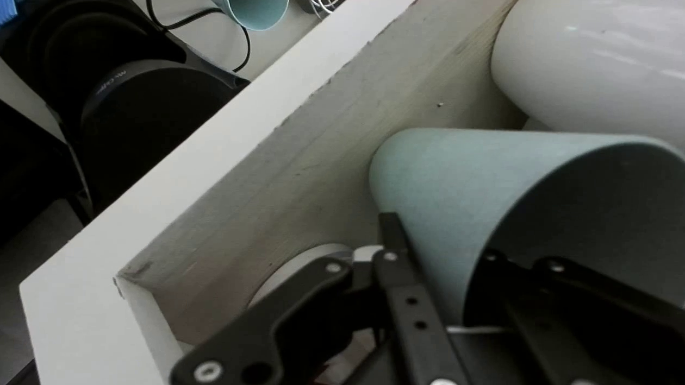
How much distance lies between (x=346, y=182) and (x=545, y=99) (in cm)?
12.7

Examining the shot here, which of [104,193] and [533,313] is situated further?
[104,193]

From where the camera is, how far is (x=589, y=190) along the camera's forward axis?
0.155 m

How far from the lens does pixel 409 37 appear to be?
0.197 metres

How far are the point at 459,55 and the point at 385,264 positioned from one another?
0.158 m

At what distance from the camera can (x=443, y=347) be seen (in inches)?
3.11

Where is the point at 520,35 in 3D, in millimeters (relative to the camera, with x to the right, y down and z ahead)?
(104, -92, 233)

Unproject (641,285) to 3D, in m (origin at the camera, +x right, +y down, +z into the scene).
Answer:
(0.112, 0.035, 0.149)

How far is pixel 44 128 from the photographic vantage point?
56.2 centimetres

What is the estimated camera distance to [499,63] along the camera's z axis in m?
0.248

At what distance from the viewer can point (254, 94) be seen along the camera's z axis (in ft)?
0.615

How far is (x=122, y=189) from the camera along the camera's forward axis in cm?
35.8

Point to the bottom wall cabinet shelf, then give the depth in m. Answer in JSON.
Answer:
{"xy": [305, 181], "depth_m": 0.199}

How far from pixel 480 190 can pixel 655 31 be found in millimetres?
151

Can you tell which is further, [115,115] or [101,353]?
[115,115]

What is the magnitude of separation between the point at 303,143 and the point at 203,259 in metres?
0.070

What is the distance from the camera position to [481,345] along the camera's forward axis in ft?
0.296

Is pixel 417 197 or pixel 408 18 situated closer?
pixel 417 197
